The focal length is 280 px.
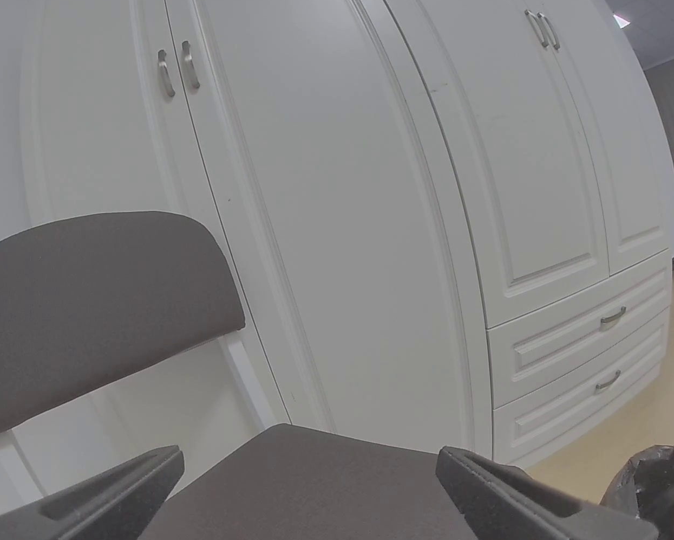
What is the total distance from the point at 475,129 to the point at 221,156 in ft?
1.442

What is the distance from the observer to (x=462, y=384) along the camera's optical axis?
49.0 centimetres

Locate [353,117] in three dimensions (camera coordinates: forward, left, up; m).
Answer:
(0.441, -0.029, 0.250)

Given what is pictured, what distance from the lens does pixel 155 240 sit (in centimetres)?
32.7

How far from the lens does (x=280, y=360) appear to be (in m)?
0.446

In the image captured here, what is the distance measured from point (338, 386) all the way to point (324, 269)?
0.675ft

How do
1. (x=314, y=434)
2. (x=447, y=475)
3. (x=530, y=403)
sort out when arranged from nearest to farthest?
1. (x=447, y=475)
2. (x=314, y=434)
3. (x=530, y=403)

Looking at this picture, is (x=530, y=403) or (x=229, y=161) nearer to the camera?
(x=229, y=161)

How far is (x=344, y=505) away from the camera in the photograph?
0.662 ft

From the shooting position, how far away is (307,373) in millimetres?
454

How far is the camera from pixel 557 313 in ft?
1.667

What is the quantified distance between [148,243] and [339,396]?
390 millimetres

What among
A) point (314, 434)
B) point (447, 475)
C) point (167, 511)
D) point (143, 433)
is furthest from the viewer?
point (143, 433)

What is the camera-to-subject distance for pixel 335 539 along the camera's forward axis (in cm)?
16.5

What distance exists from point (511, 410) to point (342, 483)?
0.476 metres

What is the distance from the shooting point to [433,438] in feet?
1.611

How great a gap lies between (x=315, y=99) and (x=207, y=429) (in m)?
0.611

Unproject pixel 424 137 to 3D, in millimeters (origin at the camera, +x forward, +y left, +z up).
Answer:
(457, -149, 226)

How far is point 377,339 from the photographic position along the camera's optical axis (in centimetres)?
46.5

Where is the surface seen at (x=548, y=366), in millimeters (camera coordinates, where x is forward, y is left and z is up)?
(514, -471, -193)

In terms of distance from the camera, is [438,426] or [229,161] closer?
[229,161]

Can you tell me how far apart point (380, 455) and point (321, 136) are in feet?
1.493
